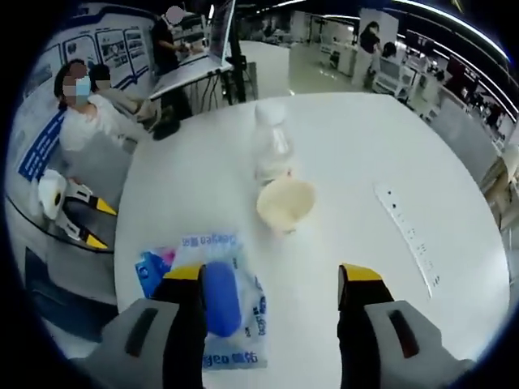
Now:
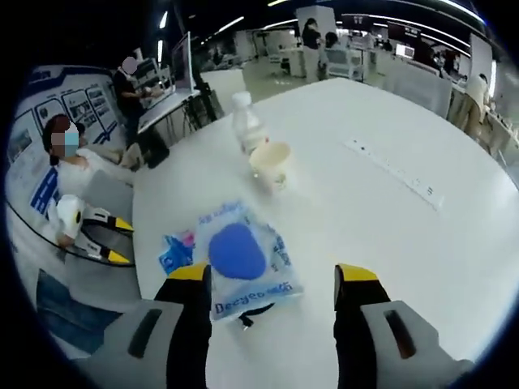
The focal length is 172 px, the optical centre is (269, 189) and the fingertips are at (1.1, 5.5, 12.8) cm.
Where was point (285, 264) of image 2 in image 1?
[260, 333]
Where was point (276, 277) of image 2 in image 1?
[245, 343]
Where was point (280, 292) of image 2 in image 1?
[244, 362]
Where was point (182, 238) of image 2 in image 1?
[161, 254]
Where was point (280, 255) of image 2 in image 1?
[258, 321]
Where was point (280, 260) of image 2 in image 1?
[256, 327]
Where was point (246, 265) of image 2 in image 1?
[219, 317]
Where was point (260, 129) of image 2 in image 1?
[286, 158]
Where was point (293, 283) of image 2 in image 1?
[260, 356]
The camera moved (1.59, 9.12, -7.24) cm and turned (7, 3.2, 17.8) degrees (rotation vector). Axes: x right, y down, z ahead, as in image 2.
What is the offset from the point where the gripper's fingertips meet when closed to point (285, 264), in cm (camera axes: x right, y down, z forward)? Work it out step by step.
Same point in image 1: (260, 333)
Lens distortion: too large to triangulate
Depth ~ 20.4 cm
Right of the camera ~ 2.1 cm
Down from the camera ~ 9.7 cm
From the fingertips = (right, down, depth) - fingertips = (2.1, 9.7, 20.4) - (1.1, 5.5, 12.8) = (1.0, 4.2, 7.6) cm
Between the fingers? no
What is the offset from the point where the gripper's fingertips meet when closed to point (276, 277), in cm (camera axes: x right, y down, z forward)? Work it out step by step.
Same point in image 1: (245, 343)
Lens distortion: too large to triangulate
Depth ~ 18.7 cm
Right of the camera ~ 0.8 cm
Down from the camera ~ 10.7 cm
From the fingertips = (right, down, depth) - fingertips = (0.8, 10.7, 18.7) - (1.1, 5.5, 12.8) = (-0.3, 5.2, 5.9) cm
Between the fingers? no
